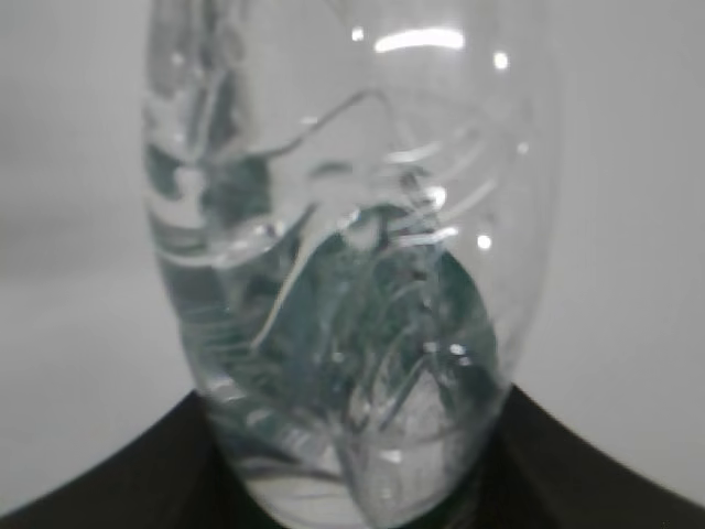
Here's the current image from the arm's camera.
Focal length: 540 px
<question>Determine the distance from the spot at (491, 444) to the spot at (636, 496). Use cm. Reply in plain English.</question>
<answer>roughly 2.1 cm</answer>
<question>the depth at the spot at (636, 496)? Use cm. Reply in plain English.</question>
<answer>The camera is 6.3 cm from the spot at (636, 496).</answer>
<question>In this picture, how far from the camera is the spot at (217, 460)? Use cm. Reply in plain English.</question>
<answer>7.9 cm from the camera.</answer>
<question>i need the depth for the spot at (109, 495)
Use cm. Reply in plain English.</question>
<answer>Estimated at 6.5 cm.</answer>
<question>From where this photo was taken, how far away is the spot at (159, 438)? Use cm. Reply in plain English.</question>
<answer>That's 7.9 cm.</answer>
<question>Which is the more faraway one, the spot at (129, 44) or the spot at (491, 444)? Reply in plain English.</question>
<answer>The spot at (129, 44) is the farther one.</answer>
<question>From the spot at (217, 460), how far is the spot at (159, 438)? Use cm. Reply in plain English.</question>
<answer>I get 0.9 cm.</answer>
